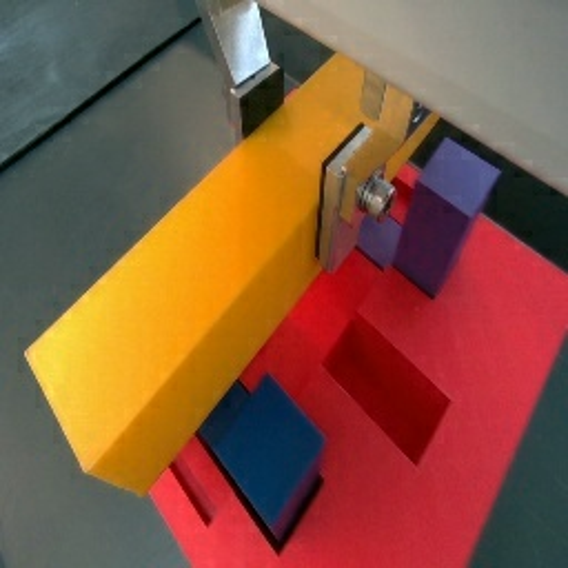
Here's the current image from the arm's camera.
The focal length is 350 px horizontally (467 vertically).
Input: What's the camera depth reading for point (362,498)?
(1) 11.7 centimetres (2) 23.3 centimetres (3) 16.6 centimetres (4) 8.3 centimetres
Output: 3
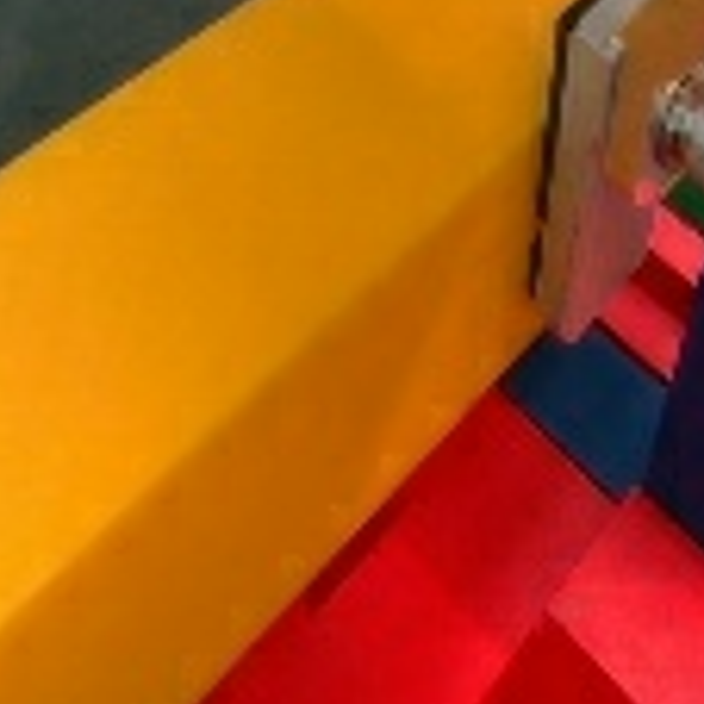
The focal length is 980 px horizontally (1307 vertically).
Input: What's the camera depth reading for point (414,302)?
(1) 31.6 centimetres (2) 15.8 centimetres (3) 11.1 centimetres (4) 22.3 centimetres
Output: 3
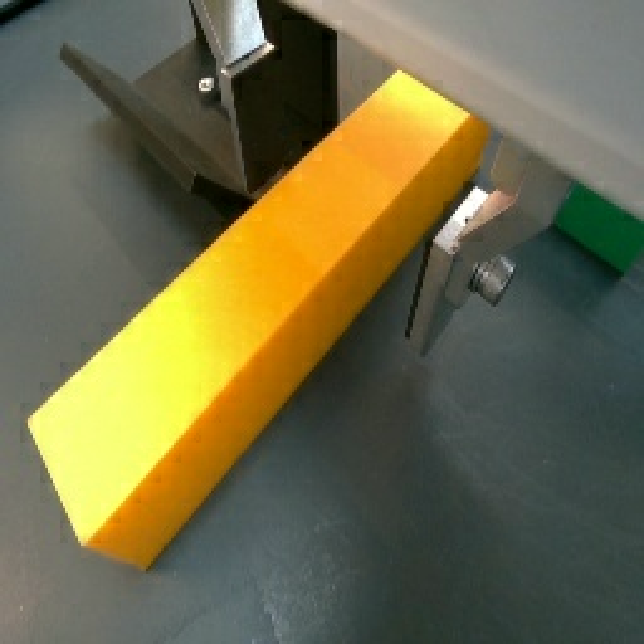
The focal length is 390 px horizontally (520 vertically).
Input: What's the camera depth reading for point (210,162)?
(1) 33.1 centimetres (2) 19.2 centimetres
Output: 2
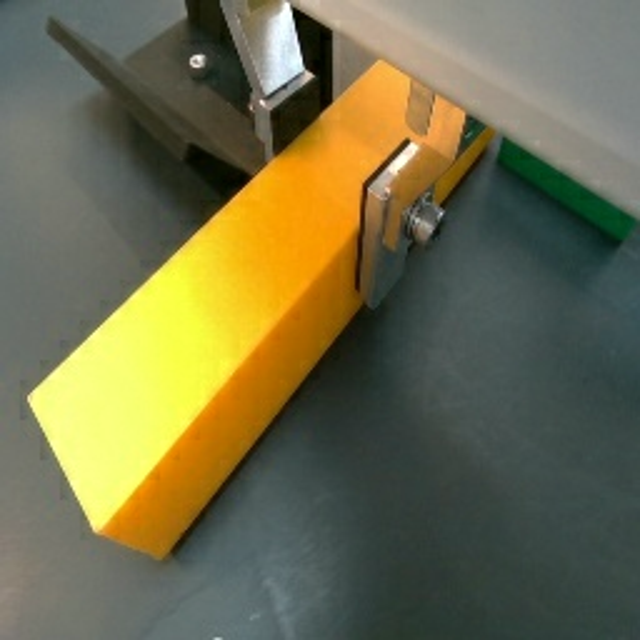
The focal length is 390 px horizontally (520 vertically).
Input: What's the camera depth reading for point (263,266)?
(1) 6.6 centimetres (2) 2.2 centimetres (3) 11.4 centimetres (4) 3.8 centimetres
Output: 3
